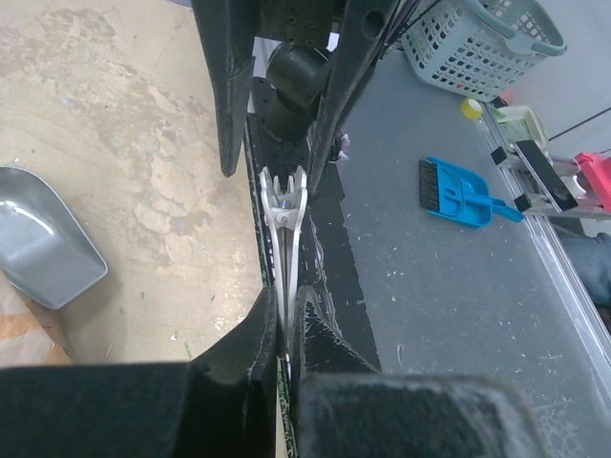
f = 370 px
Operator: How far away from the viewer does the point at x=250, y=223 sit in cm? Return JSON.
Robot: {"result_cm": 44.9}
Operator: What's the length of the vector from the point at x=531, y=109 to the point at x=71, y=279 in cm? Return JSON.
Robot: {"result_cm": 271.0}
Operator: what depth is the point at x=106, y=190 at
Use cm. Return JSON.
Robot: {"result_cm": 39.2}
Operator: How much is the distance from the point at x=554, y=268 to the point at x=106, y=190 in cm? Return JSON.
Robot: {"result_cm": 71.1}
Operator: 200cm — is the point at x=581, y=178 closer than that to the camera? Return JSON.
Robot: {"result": true}
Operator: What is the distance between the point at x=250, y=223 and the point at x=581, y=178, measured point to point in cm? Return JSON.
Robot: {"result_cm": 79.0}
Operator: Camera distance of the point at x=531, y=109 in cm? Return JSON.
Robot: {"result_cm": 233.5}
